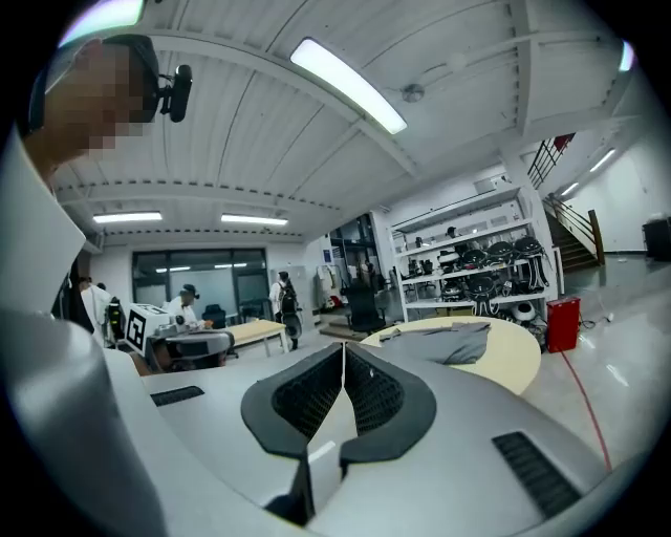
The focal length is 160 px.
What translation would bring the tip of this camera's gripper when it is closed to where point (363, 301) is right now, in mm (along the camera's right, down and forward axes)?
(362, 529, 2548)

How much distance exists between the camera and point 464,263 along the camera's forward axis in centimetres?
174.5

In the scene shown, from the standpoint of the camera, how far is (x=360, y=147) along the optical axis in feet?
5.962

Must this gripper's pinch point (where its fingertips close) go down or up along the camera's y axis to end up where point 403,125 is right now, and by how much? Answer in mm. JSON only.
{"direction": "up", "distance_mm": 1415}

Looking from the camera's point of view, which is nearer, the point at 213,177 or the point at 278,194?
the point at 213,177

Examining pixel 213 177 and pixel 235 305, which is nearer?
pixel 213 177

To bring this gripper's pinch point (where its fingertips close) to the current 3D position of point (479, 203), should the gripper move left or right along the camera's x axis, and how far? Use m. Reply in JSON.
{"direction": "right", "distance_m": 1.824}

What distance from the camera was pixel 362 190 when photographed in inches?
115.79

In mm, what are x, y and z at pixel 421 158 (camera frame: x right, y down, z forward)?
(1293, -1768, 2129)

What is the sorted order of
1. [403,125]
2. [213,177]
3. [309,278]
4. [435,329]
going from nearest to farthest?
[435,329]
[403,125]
[213,177]
[309,278]

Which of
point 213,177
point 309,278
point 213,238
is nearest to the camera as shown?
point 213,177

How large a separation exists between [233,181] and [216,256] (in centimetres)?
252.6

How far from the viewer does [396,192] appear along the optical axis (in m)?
2.743

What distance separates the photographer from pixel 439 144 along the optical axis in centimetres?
178.8

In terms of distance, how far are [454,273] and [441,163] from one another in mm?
1891

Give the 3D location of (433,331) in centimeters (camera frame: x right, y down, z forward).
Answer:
(54.5, 38.6, 83.7)

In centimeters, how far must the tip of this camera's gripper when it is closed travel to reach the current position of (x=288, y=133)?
210.0

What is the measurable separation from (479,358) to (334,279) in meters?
4.874

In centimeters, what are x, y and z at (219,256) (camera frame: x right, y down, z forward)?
(-324.0, -29.0, 357.5)

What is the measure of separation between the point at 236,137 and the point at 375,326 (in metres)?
2.938

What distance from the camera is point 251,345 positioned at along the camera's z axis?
3.174 metres

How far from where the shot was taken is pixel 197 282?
10.110ft

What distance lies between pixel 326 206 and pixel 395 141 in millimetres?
1950

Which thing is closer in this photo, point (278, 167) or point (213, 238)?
point (278, 167)

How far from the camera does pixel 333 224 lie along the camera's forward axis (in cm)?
398.4

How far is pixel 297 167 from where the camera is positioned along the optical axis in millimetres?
1995

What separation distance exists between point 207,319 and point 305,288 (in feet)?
8.319
